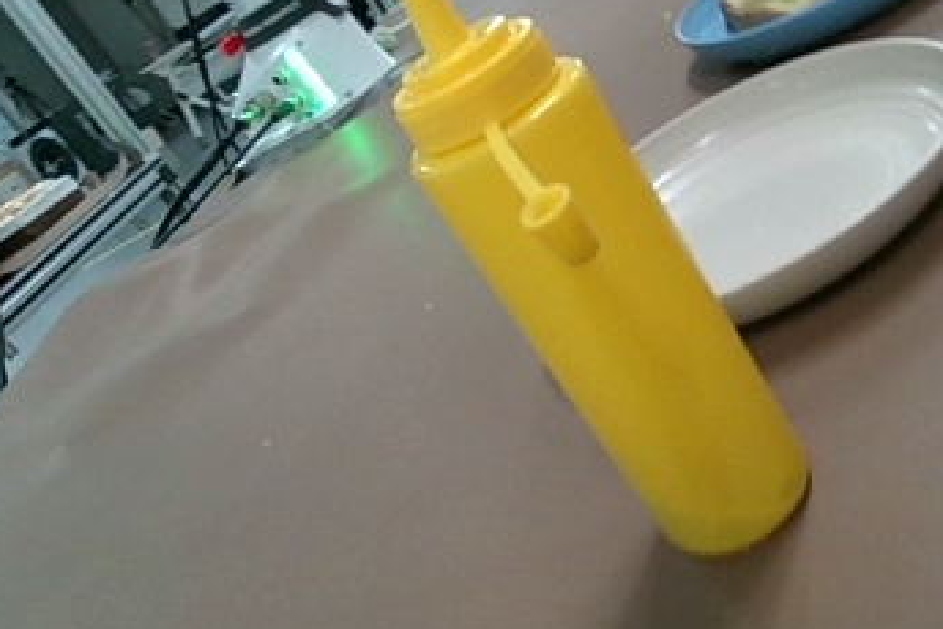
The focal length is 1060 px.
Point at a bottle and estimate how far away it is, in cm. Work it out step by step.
Location: (597, 315)
Endpoints: (496, 288), (653, 183)
Apparent span = sqrt((653 - 496)^2 + (288 - 183)^2) = 189 px
Real span: about 4.7 cm
Depth = focal length * real span / apparent span = 1060 * 4.7 / 189 = 26.4 cm
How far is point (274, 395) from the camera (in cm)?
58.5
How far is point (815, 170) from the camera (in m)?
0.448
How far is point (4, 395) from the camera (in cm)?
95.5
